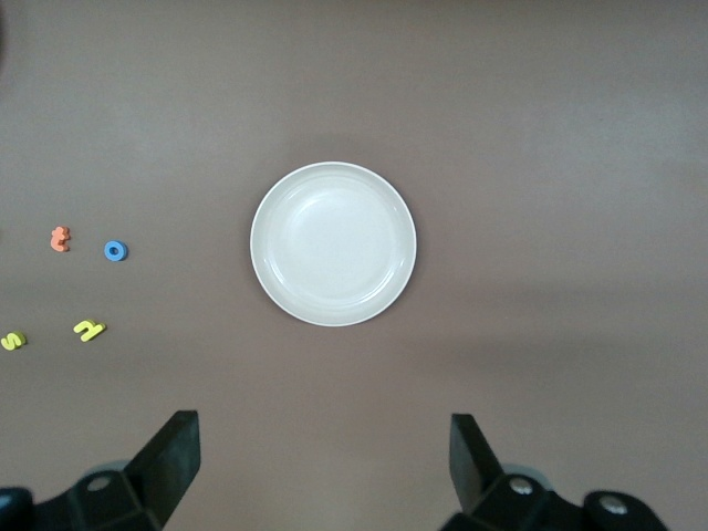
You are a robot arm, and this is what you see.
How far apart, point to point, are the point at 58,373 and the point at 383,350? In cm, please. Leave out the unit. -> 43.5
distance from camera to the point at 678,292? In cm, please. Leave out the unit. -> 54.3
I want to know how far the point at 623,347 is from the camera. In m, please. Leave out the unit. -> 0.555
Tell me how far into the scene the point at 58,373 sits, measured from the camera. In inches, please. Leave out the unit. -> 22.3
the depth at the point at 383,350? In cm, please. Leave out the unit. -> 55.8
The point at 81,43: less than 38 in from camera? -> yep
